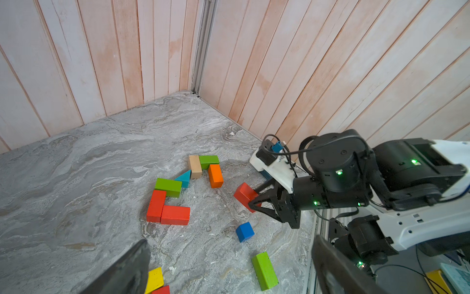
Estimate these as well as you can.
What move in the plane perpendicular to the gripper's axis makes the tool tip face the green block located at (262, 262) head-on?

Adjust 6.9 cm right and 28.0 cm down.

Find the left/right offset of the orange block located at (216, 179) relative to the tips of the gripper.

4.1 cm left or so.

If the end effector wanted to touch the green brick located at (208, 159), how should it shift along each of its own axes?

You'd move 6.8 cm left, 16.3 cm down and 37.3 cm forward.

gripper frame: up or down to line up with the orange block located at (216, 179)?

It's down.

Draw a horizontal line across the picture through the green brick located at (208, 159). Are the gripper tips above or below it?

The gripper tips appear below the green brick located at (208, 159) in the picture.

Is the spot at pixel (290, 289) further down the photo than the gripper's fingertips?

Yes.

